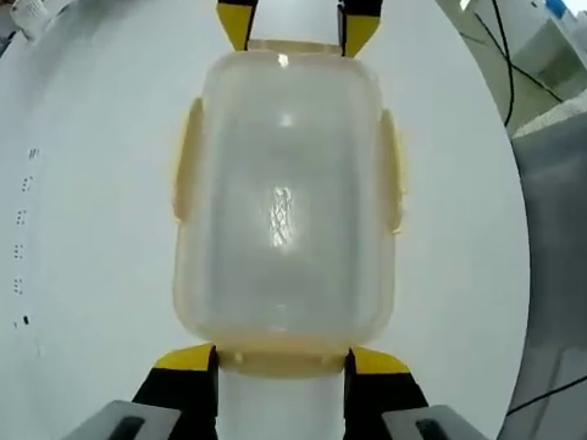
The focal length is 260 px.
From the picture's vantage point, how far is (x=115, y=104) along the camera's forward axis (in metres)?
0.207

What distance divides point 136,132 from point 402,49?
0.995 feet

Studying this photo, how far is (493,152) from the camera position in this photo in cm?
21.7

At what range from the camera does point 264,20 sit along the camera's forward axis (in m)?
0.235

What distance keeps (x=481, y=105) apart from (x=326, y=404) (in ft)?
1.170

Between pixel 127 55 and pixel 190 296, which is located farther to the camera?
pixel 127 55

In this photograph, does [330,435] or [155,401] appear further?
[330,435]

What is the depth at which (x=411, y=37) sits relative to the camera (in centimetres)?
24.3

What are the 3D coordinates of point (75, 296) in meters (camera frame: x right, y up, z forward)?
(-0.205, -0.071, 0.170)

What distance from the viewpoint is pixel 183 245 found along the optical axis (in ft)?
0.599

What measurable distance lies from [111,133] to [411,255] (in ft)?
0.983

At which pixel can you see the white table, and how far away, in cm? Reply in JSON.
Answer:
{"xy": [79, 232], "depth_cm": 18.1}

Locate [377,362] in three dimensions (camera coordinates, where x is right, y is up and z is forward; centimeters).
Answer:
(3.4, -5.6, 8.7)

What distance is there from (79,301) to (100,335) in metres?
0.039

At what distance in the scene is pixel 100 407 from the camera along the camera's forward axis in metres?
0.149

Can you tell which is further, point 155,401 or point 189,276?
point 189,276

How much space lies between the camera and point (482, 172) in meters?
0.210

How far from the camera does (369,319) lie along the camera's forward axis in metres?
0.181
